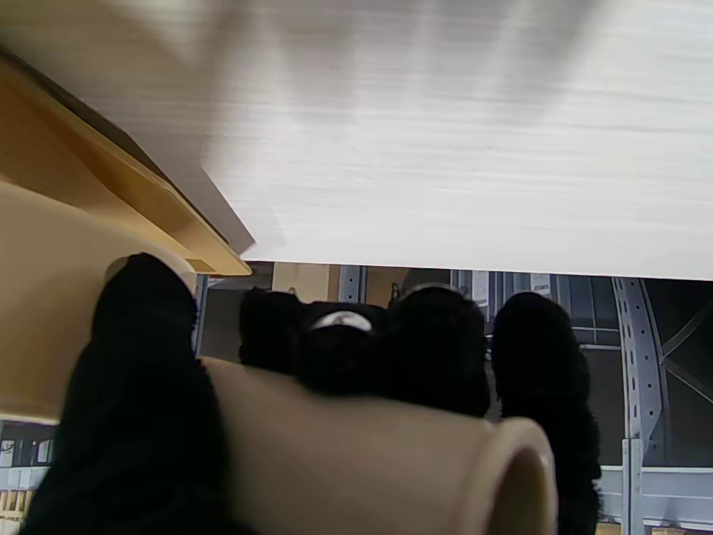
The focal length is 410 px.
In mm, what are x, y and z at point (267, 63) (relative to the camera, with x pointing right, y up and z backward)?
(-30, 70, -143)

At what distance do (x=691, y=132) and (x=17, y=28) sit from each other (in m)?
0.248

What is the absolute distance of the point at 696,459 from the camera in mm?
409

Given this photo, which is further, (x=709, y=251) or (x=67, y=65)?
(x=709, y=251)

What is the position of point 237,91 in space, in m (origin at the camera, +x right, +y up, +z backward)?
(-0.045, 0.067, -0.158)

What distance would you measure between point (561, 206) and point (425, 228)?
91 mm

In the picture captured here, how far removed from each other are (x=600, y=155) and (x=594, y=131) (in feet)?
0.077

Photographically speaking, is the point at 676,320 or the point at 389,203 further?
the point at 676,320

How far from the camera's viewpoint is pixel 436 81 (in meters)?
0.144

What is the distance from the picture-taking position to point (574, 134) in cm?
16.5

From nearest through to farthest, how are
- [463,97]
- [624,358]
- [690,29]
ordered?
[690,29], [463,97], [624,358]

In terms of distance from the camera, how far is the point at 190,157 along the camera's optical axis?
21.1 cm

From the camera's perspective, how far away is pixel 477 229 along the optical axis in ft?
0.922

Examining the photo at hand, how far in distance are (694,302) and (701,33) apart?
1.544 ft

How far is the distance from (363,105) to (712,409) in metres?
0.527

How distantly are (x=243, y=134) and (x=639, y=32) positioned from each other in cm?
15.4

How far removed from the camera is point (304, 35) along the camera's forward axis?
0.425ft

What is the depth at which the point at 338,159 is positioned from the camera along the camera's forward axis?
0.202 meters

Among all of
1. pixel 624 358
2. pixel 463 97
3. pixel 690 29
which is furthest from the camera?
pixel 624 358

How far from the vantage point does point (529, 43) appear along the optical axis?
0.123 meters

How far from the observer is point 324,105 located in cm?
16.3

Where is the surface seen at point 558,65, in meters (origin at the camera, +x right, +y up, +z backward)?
(0.067, 0.067, -0.131)

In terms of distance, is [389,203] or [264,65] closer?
[264,65]
